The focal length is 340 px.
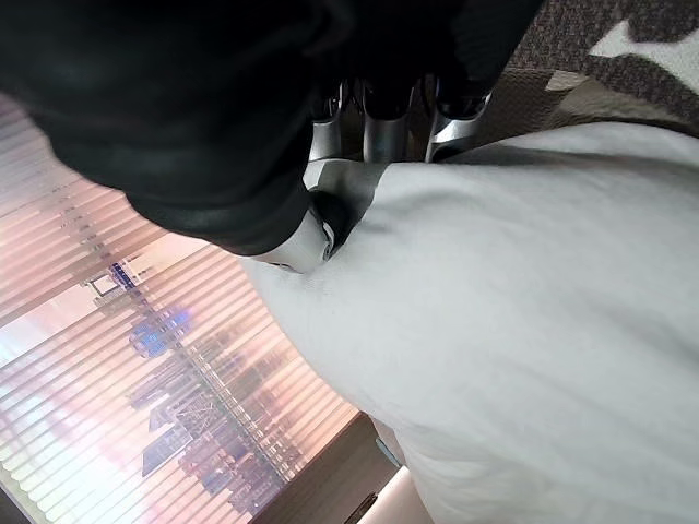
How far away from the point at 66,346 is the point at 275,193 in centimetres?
110.4

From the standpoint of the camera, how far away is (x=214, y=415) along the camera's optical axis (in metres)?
1.048

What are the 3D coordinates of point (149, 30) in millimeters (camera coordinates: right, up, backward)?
(-21, 29, -40)

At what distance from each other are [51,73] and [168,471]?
1.176 m

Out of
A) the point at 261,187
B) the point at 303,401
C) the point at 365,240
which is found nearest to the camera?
the point at 261,187

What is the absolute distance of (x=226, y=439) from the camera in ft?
3.465

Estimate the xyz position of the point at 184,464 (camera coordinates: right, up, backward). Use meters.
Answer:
(-0.428, -0.534, -0.994)

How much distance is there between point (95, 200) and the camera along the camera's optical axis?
0.964 meters

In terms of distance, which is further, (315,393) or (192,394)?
(315,393)

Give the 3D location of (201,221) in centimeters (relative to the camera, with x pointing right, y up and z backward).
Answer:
(-2.6, 1.1, -6.7)

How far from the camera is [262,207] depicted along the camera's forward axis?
0.070 m

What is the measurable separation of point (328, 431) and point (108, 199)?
3.319 feet

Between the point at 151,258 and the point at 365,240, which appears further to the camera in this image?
the point at 151,258

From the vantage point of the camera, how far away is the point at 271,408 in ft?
3.720

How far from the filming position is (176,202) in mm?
61

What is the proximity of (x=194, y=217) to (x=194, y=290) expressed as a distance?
3.515 feet

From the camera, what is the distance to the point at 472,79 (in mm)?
95

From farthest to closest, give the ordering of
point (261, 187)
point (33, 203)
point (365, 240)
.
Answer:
point (33, 203)
point (365, 240)
point (261, 187)

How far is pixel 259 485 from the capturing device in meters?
1.086

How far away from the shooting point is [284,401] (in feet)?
3.802

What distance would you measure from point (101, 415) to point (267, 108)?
1.124m

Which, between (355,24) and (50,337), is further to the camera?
(50,337)

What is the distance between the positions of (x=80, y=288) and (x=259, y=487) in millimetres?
788
